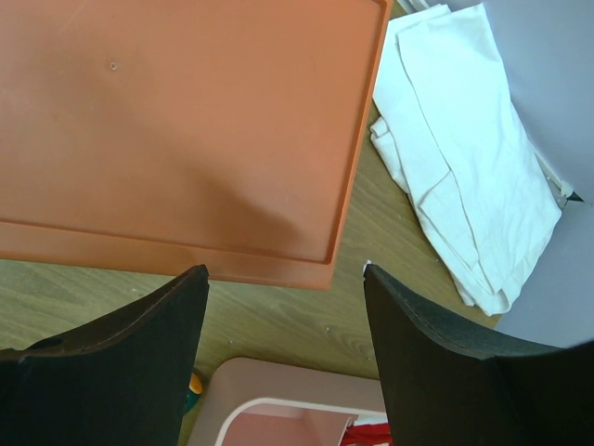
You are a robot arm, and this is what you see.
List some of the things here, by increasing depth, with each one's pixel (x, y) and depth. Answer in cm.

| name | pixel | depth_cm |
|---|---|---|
| orange plastic tray | [169, 137] | 15.4 |
| pink plastic bin | [247, 401] | 25.8 |
| white folded cloth | [449, 131] | 37.2 |

